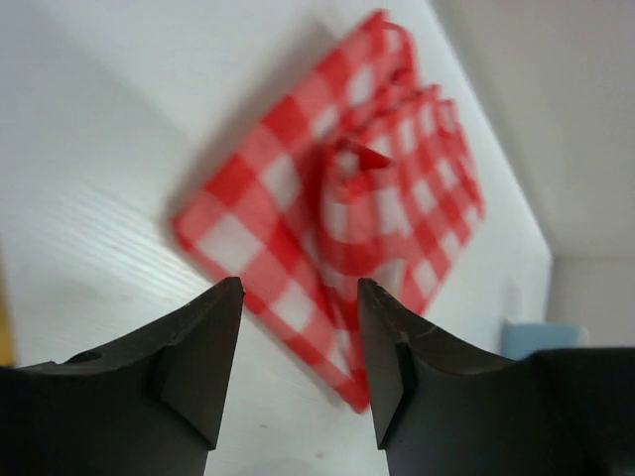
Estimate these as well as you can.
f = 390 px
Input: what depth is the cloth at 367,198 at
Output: 26.1 centimetres
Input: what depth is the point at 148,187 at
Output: 21.4 centimetres
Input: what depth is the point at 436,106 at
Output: 42.2 centimetres
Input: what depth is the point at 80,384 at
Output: 5.0 centimetres
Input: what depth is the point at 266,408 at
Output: 27.0 centimetres
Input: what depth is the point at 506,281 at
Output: 61.7 centimetres
